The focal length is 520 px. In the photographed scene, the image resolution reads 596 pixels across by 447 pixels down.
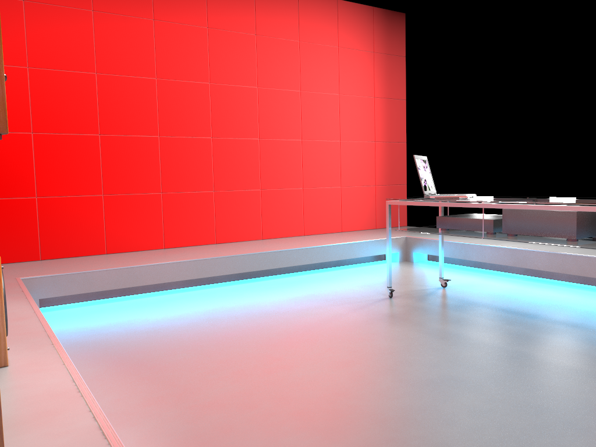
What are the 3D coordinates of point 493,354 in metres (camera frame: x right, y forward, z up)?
(0.91, 2.40, -0.61)

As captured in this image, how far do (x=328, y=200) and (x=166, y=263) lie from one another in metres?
2.26

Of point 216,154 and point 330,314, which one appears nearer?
point 330,314

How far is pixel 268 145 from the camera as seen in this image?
16.9 ft

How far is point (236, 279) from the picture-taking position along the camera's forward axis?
4.37 meters

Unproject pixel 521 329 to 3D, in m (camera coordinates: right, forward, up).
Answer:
(1.20, 2.77, -0.57)

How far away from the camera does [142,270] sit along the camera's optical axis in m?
3.73

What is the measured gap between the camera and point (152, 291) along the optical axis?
398 centimetres

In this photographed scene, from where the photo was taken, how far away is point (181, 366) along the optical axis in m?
2.34

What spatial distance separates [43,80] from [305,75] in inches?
97.6

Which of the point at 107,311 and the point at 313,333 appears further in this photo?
the point at 107,311

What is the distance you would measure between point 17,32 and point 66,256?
69.0 inches

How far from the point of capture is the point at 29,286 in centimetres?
334

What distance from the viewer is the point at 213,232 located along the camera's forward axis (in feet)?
16.0

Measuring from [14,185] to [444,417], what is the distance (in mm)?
3589

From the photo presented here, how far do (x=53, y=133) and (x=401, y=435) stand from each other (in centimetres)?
361

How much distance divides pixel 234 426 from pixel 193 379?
0.49 meters

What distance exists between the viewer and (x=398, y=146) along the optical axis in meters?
6.10

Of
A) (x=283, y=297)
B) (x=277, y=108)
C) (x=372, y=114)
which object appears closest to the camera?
(x=283, y=297)

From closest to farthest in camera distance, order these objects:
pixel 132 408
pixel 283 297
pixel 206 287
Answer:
1. pixel 132 408
2. pixel 283 297
3. pixel 206 287

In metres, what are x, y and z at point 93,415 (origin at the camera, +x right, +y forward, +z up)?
(-0.51, 1.30, -0.48)

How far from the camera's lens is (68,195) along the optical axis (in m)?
4.18
